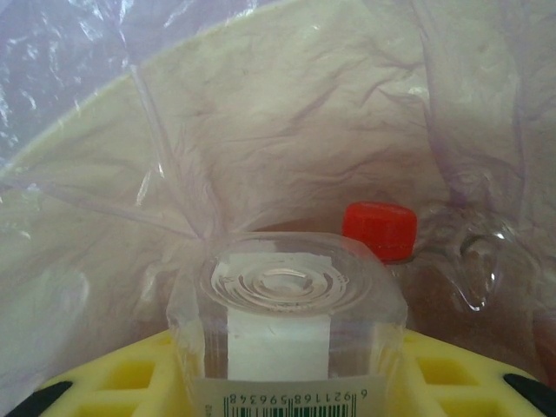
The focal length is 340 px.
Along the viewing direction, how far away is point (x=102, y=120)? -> About 98 mm.
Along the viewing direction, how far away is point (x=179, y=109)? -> About 107 mm.
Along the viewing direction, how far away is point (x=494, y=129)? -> About 108 mm.
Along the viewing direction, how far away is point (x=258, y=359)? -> About 64 mm.
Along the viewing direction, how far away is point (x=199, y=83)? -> About 103 mm.
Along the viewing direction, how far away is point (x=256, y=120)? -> About 119 mm.
